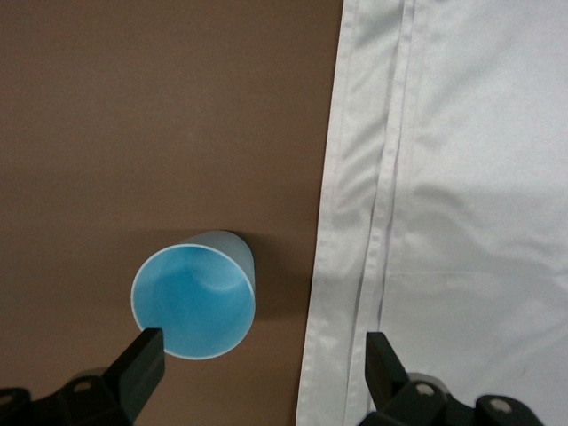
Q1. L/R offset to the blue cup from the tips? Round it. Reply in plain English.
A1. Centering the tool tip on the blue cup calls for a sideways translation of 7 cm left.

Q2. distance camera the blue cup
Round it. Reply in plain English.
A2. The blue cup is at a depth of 28 cm.

